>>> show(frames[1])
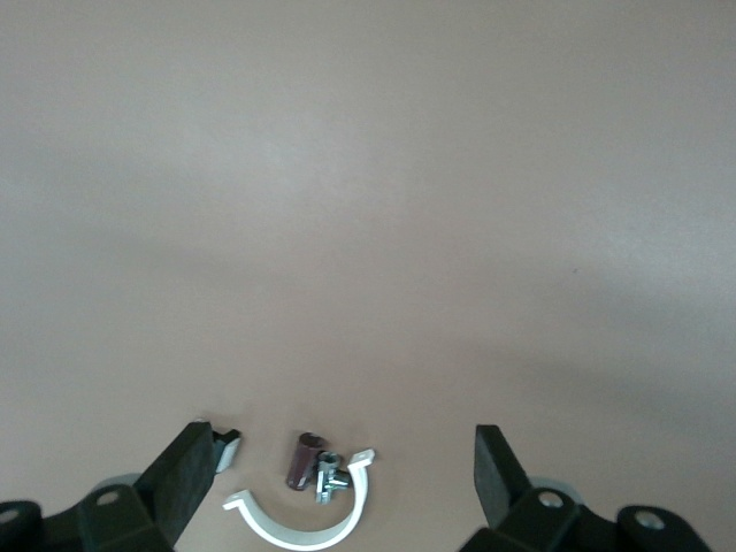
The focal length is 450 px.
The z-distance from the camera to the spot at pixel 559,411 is 488 mm.
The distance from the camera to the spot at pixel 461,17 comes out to 447 mm.
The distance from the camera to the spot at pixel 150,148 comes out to 513 mm.
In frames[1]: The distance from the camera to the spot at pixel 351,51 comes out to 466 mm.
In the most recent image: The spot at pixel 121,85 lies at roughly 508 mm from the camera.
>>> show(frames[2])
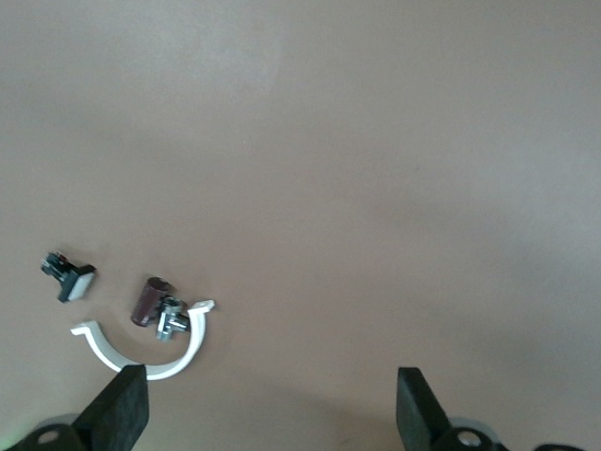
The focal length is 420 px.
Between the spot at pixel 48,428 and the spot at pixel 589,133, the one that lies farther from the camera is the spot at pixel 589,133.
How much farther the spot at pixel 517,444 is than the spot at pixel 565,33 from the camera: 115 mm.
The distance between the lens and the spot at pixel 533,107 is 463 mm.
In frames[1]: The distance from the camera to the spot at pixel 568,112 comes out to 444 mm.
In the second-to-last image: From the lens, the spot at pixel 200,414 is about 553 mm away.
